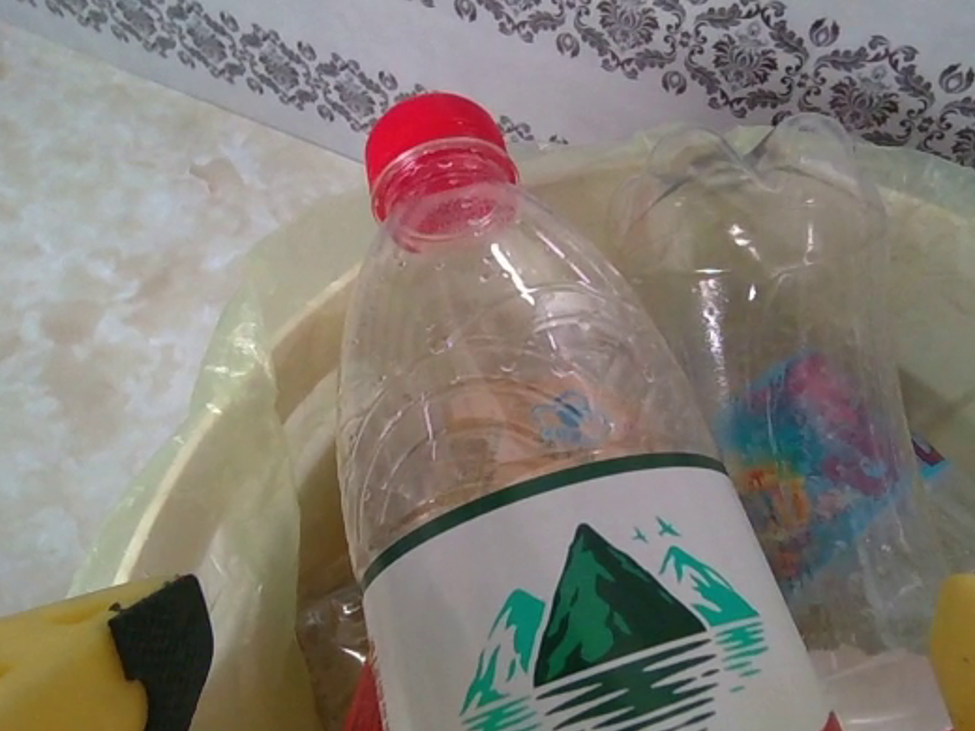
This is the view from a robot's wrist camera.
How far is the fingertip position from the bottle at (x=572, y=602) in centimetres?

0.2

